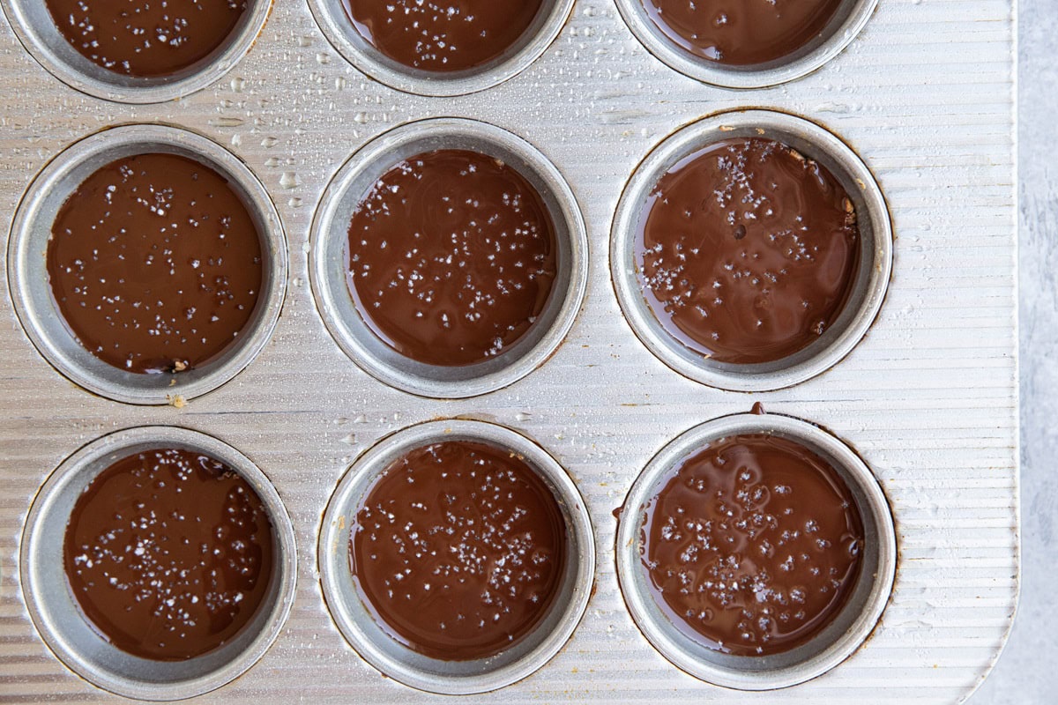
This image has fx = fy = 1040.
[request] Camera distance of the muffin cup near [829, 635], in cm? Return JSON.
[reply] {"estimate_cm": 26.8}
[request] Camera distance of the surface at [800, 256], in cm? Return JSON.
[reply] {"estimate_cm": 26.5}
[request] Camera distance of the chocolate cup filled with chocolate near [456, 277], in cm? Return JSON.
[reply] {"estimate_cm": 26.6}
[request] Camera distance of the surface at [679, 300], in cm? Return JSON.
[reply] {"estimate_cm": 26.7}
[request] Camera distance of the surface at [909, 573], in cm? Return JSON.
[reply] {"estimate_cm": 26.2}
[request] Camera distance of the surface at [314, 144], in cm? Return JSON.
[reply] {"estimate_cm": 26.1}
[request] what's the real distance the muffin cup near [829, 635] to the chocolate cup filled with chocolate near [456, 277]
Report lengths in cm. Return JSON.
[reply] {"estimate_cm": 13.3}
